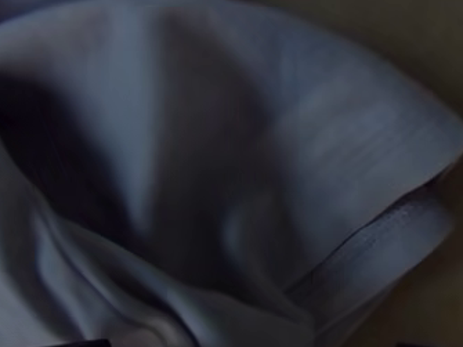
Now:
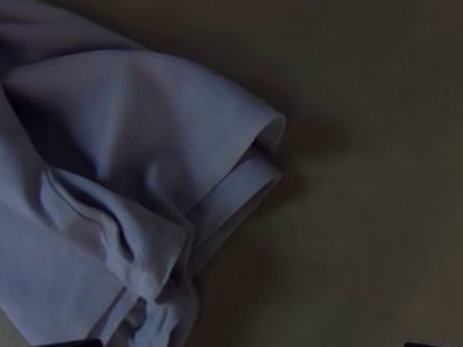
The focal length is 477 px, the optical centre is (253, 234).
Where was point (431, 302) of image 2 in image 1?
out of view
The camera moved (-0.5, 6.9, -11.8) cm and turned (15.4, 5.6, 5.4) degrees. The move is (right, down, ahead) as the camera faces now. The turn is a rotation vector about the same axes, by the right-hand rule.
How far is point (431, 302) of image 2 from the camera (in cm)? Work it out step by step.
In image 1: out of view, so can't triangulate
Depth: about 25.7 cm
